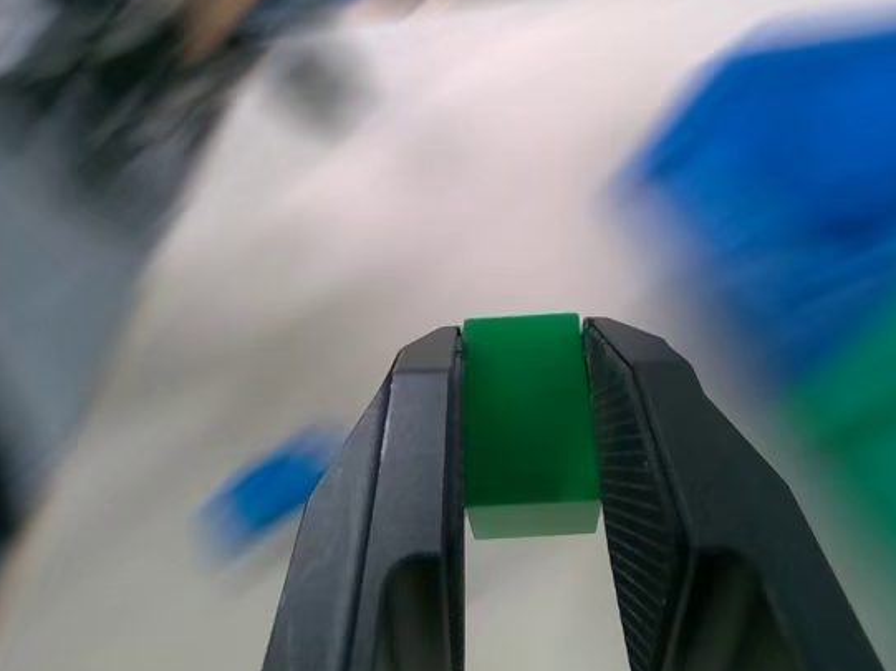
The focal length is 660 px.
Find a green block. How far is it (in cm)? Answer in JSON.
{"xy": [527, 421], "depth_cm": 9.0}
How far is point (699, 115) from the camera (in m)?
0.224
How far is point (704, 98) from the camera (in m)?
0.222
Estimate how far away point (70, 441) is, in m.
0.220
